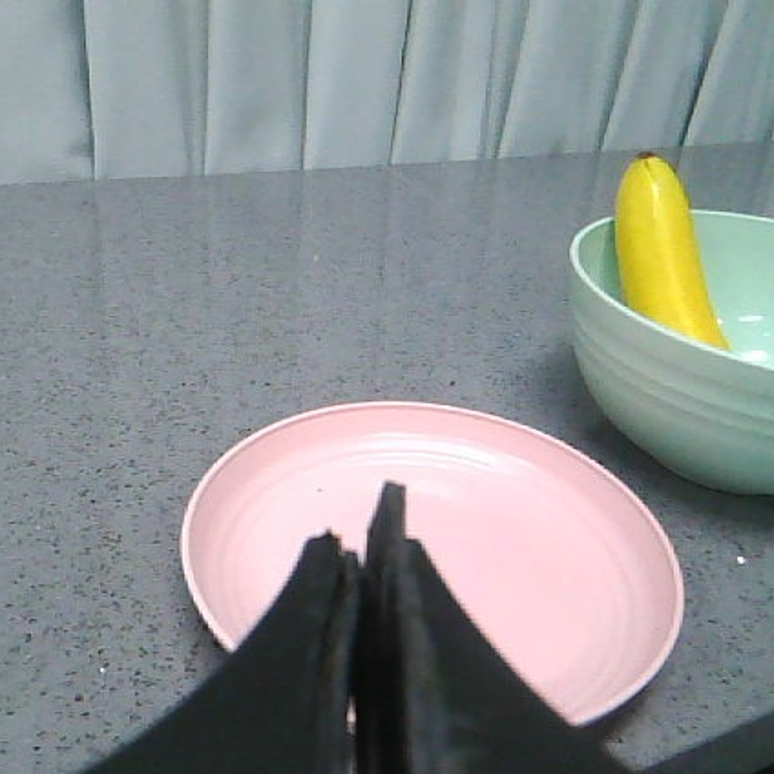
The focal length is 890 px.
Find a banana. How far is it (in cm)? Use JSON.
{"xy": [658, 254], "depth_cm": 46.7}
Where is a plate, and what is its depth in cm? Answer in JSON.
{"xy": [557, 561], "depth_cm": 37.9}
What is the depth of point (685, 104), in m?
1.024
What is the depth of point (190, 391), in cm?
48.5
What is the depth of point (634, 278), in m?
0.476
